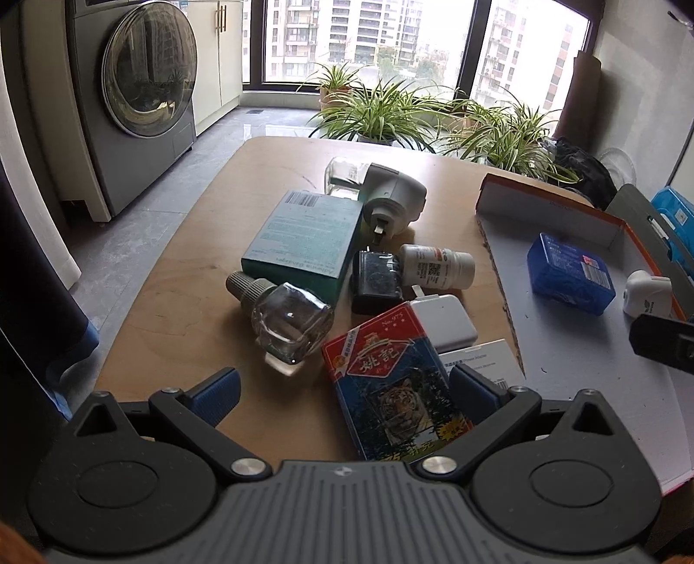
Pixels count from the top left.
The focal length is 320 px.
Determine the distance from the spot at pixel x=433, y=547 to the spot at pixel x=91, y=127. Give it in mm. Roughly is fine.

~994 millimeters

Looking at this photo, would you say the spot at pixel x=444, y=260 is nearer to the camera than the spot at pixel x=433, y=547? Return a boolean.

false

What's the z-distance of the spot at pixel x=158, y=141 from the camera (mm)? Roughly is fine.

~874 millimeters

